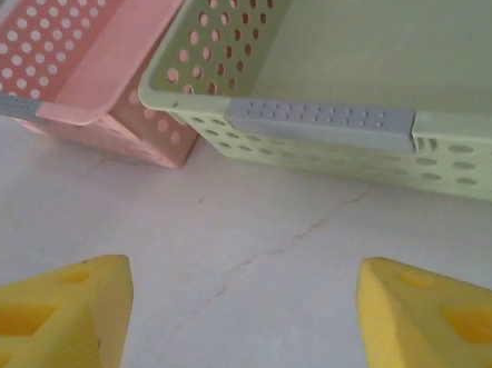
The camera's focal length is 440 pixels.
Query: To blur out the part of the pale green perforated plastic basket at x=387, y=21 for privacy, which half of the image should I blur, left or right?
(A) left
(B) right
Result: (B) right
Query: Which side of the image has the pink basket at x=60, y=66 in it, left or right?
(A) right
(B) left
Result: (B) left
